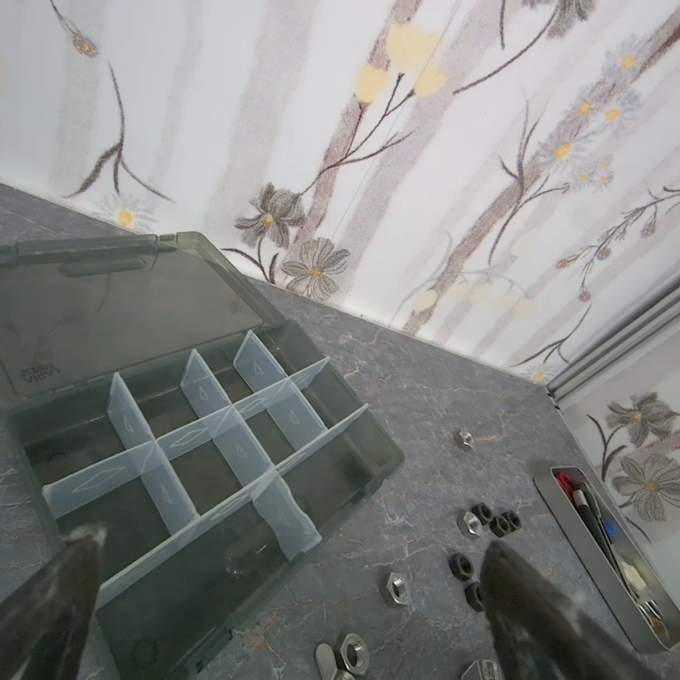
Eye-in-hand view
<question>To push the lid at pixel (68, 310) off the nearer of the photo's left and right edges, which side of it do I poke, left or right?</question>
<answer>right</answer>
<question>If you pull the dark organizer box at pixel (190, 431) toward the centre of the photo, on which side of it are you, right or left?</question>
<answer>right</answer>
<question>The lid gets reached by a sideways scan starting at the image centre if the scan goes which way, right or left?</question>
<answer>left</answer>
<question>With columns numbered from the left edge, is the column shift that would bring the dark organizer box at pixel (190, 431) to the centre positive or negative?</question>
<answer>positive</answer>
